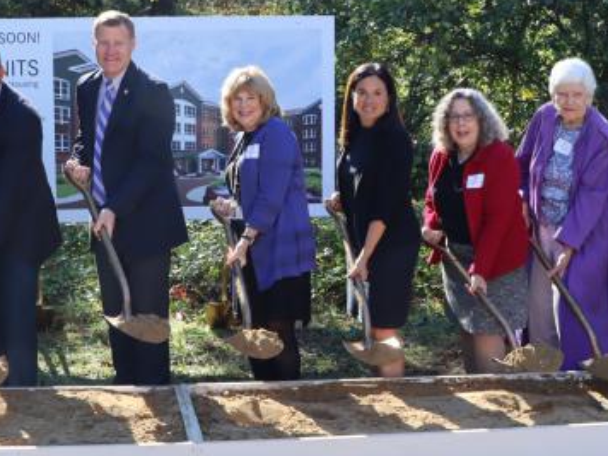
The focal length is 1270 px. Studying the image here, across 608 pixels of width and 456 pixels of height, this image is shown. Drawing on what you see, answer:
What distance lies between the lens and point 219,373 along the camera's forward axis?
21.4 feet

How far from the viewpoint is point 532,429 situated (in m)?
4.19

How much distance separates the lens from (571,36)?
8.40m

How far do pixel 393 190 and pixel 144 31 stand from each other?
8.94ft

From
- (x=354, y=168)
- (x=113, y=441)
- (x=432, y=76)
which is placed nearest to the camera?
(x=113, y=441)

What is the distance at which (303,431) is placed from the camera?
4355 millimetres

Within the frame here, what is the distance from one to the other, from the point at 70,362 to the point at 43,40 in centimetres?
178

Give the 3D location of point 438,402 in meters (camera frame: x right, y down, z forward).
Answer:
(0.49, 0.64, 4.71)

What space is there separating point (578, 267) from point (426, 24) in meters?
3.43

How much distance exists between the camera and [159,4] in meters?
15.3

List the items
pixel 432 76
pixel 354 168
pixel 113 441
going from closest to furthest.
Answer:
pixel 113 441 → pixel 354 168 → pixel 432 76

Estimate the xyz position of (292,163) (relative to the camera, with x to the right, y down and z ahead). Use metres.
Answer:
(-0.04, -0.25, 4.82)

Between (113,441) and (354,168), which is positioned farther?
(354,168)

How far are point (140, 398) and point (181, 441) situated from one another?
1.79 feet

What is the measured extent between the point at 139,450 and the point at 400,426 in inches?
38.1

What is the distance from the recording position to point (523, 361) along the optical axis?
497cm

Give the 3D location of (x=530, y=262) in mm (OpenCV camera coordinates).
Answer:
(927, 141, 5350)

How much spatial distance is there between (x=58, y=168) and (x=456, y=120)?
2989 millimetres

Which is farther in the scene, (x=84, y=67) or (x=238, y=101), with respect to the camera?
(x=84, y=67)

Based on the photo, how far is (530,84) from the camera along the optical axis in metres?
8.70

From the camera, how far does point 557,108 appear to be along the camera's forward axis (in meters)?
5.21

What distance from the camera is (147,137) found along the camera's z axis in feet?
15.8

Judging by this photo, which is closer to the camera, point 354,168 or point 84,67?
point 354,168
